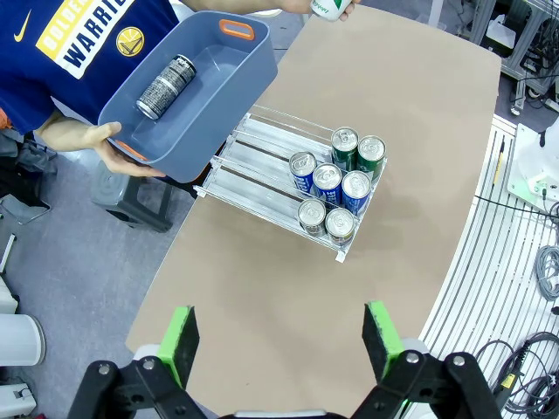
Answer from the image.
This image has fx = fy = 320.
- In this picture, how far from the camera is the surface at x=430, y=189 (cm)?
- approximately 64.8 cm
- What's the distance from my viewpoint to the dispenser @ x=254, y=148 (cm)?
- approximately 74.9 cm
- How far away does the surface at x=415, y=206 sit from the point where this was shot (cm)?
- approximately 64.6 cm
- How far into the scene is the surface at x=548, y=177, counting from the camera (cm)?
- approximately 63.4 cm
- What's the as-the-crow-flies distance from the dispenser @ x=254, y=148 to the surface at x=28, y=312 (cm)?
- approximately 231.1 cm
